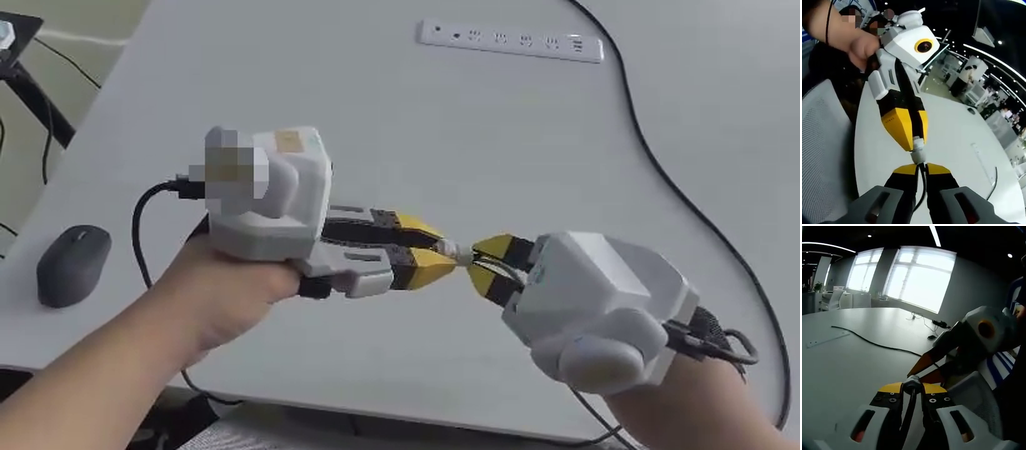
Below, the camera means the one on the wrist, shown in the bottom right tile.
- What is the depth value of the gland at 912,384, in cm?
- 10.7 cm
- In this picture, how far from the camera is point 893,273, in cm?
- 252.9 cm
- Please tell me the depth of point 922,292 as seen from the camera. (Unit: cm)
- 234.8 cm
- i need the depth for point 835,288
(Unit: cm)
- 229.9 cm
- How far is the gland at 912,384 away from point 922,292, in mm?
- 2570 mm
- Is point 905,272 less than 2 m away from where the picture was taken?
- no
